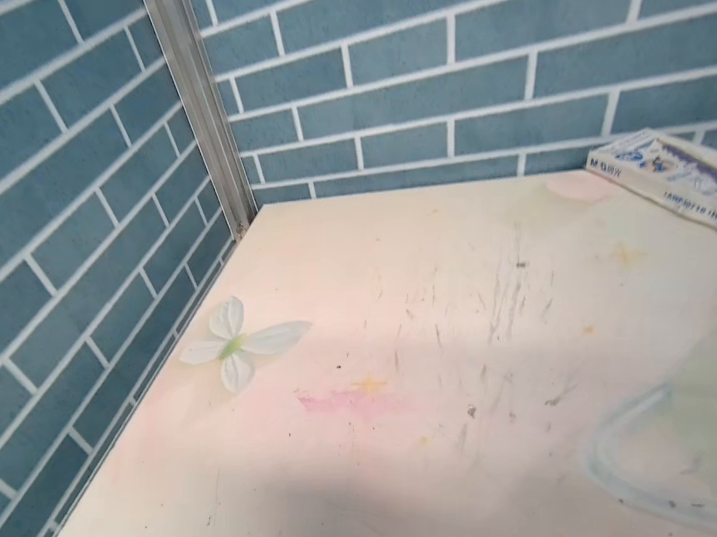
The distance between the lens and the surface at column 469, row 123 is 0.48 meters.
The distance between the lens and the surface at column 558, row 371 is 0.29 meters.
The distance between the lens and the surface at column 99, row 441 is 0.33 meters.
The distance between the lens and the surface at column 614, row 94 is 0.45 meters.
